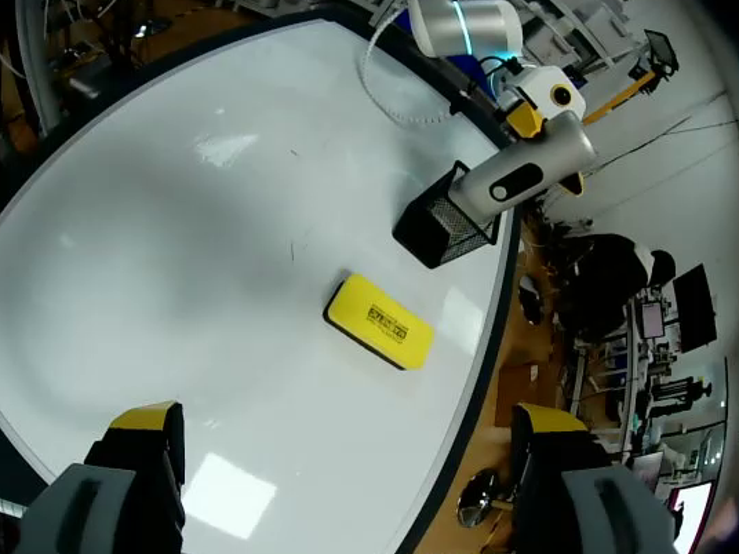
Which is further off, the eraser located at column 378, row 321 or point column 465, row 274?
point column 465, row 274
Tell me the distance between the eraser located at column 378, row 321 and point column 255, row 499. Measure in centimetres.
approx. 20.4 cm
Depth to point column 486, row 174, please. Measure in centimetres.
approx. 24.4 cm
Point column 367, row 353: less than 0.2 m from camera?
no
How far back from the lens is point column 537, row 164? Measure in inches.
approx. 8.0 in
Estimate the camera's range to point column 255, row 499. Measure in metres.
approx. 0.184 m
